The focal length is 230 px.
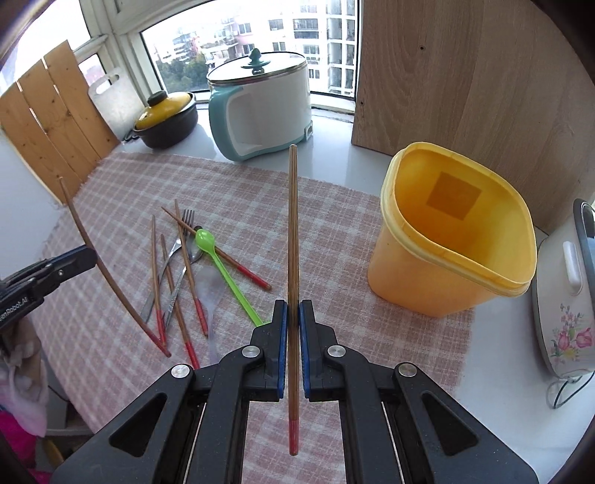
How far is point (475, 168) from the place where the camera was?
15.3 cm

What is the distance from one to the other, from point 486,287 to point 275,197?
0.926 feet

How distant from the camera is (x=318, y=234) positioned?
290 millimetres

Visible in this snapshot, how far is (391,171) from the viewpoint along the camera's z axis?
6.02 inches

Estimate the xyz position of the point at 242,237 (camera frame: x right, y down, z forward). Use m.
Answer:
(-0.067, -0.014, 0.297)

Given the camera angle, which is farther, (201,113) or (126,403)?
(201,113)

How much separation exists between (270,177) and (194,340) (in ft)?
0.84

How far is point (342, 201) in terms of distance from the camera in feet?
1.02

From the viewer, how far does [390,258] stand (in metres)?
0.17

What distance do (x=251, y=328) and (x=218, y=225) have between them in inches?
5.97

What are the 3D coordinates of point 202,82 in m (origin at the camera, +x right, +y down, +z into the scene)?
(-0.266, -0.482, 0.500)

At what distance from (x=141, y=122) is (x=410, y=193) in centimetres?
53.0

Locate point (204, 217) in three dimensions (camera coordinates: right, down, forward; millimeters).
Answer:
(-133, -45, 320)

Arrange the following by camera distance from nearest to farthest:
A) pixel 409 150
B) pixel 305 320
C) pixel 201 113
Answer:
pixel 305 320 < pixel 409 150 < pixel 201 113

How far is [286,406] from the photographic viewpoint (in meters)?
0.20

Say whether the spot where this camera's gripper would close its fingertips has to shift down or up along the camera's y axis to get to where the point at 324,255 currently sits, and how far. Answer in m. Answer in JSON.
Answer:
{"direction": "up", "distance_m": 0.028}

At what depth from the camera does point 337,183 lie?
1.090 feet

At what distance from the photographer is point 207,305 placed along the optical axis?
255 millimetres

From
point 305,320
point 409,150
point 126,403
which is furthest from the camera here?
point 126,403

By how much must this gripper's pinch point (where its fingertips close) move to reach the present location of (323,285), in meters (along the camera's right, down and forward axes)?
(0.033, 0.006, 0.129)

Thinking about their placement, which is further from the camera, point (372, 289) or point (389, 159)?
point (389, 159)

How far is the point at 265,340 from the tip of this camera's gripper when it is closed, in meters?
0.04

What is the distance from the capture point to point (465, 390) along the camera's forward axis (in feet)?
0.57

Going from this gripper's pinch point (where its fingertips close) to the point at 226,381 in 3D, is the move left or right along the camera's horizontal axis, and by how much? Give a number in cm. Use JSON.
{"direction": "left", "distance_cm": 2.3}

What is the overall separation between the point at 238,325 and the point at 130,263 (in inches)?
8.38

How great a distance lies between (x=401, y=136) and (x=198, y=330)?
0.41 metres
